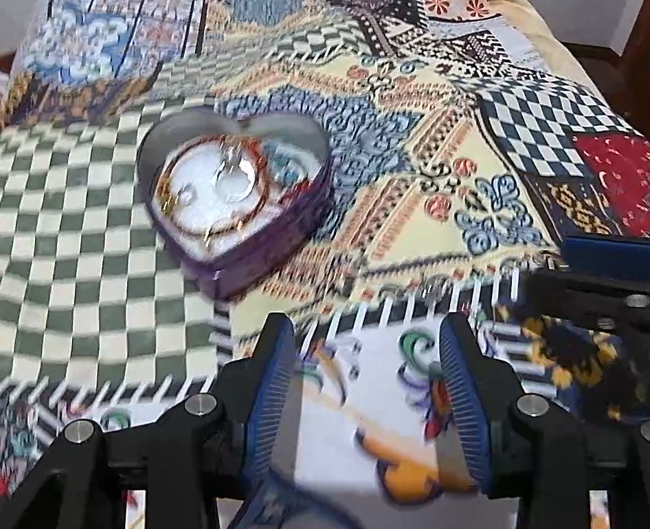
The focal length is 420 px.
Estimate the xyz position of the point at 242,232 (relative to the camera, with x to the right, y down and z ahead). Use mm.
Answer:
(-37, -14, 186)

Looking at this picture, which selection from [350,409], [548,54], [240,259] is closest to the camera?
[350,409]

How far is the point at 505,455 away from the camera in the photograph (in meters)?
0.069

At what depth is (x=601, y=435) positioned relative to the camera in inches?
2.63

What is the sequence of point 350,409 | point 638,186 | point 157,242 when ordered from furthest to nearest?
point 638,186
point 157,242
point 350,409

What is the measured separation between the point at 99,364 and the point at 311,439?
0.106 metres

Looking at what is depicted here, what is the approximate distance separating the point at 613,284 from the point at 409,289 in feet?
0.257

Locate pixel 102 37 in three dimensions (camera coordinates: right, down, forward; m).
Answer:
(-0.259, -0.242, 0.376)

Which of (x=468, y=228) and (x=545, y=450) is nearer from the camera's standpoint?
(x=545, y=450)

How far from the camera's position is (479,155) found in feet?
0.715

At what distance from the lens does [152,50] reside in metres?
0.385

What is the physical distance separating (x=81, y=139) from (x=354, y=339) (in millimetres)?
210

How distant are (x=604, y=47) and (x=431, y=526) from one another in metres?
2.389

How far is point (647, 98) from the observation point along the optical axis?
4.678ft

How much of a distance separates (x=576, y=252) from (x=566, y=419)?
0.117 metres

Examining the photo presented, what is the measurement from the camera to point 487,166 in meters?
0.215

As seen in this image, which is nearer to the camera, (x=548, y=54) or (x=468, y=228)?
(x=468, y=228)

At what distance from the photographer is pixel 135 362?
6.76 inches

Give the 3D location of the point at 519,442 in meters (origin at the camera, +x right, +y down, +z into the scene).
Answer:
(0.036, 0.035, 0.070)

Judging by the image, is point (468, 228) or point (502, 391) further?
point (468, 228)

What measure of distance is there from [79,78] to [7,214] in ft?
0.733

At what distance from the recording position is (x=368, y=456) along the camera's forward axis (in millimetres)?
124

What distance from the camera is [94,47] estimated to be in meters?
0.367
